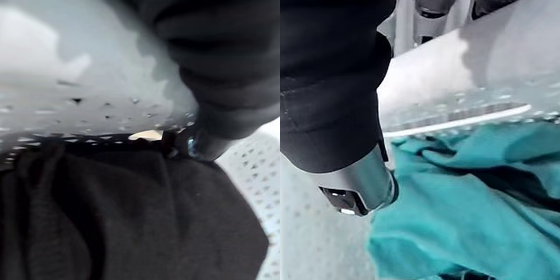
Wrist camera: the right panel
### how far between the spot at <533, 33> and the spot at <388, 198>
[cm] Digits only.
6.9

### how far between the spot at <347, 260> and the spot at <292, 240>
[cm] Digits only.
5.2

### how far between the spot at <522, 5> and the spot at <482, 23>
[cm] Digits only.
1.5

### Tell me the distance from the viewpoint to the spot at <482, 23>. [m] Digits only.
0.098

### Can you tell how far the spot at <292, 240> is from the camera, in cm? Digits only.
19.3

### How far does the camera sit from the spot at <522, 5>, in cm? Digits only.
8.6

